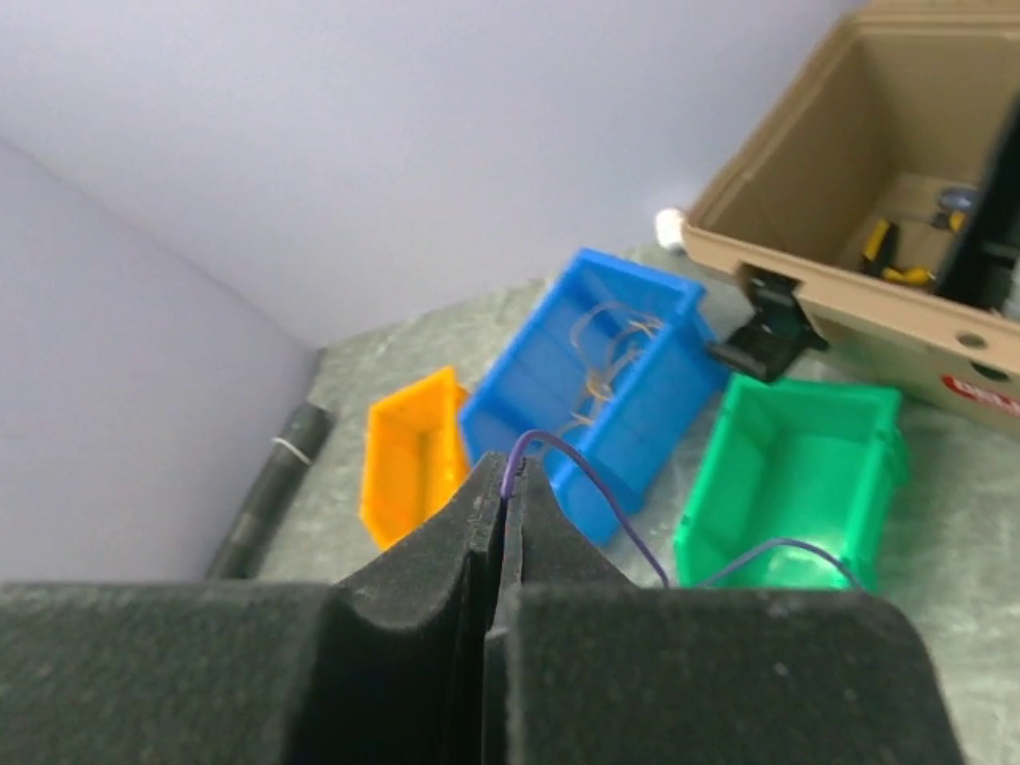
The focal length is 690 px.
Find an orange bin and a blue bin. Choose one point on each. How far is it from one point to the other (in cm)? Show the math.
Orange bin: pixel (413, 442), depth: about 80.6 cm
Blue bin: pixel (611, 294), depth: about 67.5 cm
Offset in the image plane: about 26.7 cm
Depth offset = 80.6 - 67.5 = 13.1 cm
Total distance = sqrt(offset in the image plane^2 + depth offset^2) = sqrt(26.7^2 + 13.1^2) = 29.7 cm
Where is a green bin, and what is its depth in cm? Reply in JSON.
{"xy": [804, 470], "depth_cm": 54.7}
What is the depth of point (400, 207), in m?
0.810
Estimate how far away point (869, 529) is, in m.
0.443
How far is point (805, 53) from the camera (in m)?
0.584
